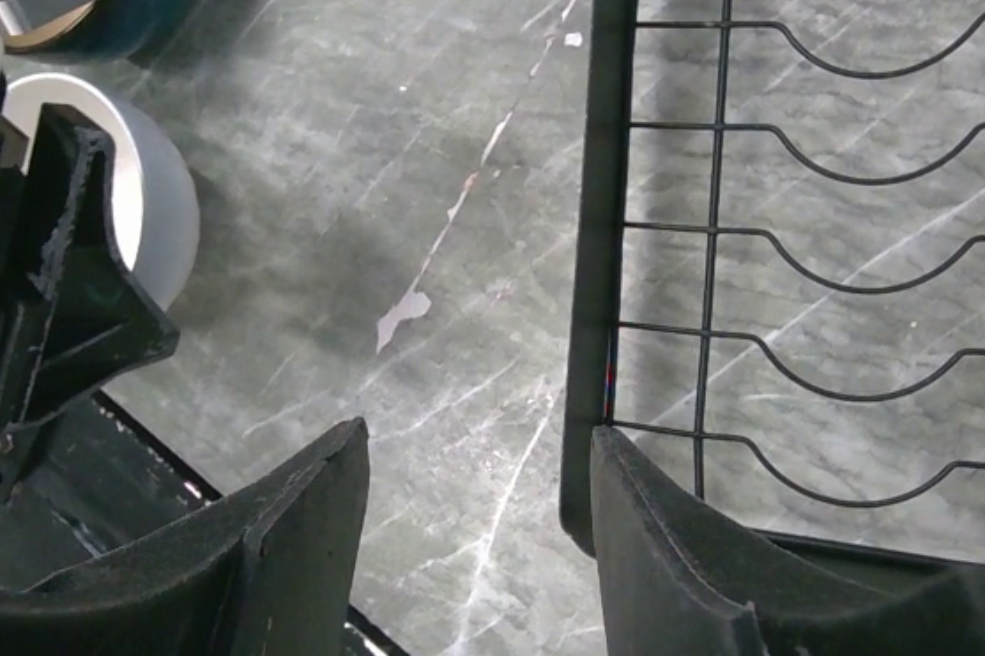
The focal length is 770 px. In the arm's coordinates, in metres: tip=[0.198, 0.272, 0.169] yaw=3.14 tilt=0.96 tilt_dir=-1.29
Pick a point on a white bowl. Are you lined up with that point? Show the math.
White bowl: at (156, 209)
Where the gripper would land if lowered straight down: (643, 405)
Gap right in the picture ≈ -0.179 m
Gap up in the picture ≈ 0.077 m
Picture right, in the arm's axes = (cos(yaw), sin(yaw)) = (cos(3.14), sin(3.14)) = (-1.000, 0.002)
Picture up, in the arm's axes = (-sin(yaw), cos(yaw)) = (-0.002, -1.000)
Move = gap right × picture right + gap up × picture up = -0.179 × (-1.000, 0.002) + 0.077 × (-0.002, -1.000) = (0.179, -0.077) m
New position = tip + move = (0.198, 0.272) + (0.179, -0.077) = (0.377, 0.195) m
Distance to move = √(0.179² + (-0.077)²) = 0.195 m
Lined up (within 0.02 m)? 0.195 ≥ 0.02, so no
